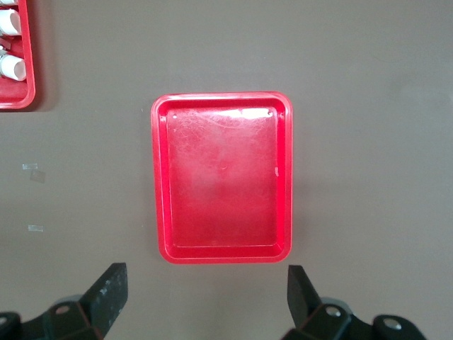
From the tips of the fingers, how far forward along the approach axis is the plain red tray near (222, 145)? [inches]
15.6
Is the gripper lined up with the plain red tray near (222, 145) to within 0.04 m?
No.
